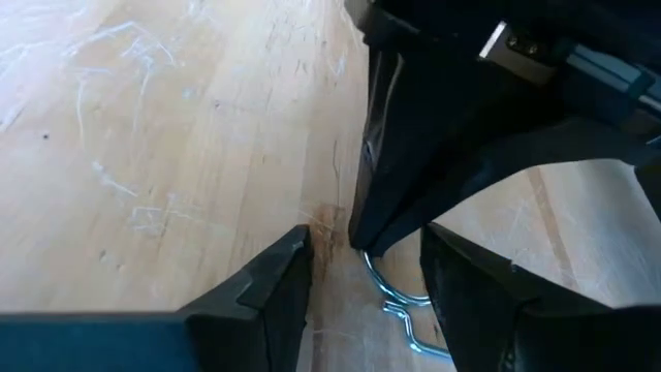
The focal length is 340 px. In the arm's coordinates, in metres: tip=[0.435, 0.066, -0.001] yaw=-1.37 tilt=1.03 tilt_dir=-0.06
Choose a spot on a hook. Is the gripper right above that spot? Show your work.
Hook: pixel (387, 295)
Going straight down, the gripper lands at: (361, 241)
Offset right in the picture ≈ 0.011 m
Offset up in the picture ≈ -0.015 m
Picture right, in the arm's axes = (cos(yaw), sin(yaw)) = (cos(-1.37), sin(-1.37)) = (0.199, -0.980)
Picture up, in the arm's axes = (-sin(yaw), cos(yaw)) = (0.980, 0.199)
Move = offset right × picture right + offset up × picture up = 0.011 × (0.199, -0.980) + (-0.015) × (0.980, 0.199) = (-0.013, -0.014) m
Target = tip + move = (0.435, 0.066) + (-0.013, -0.014) = (0.422, 0.052) m
Distance to move = √((-0.013)² + (-0.014)²) = 0.019 m
Lined up (within 0.02 m)? 0.019 < 0.02, so yes
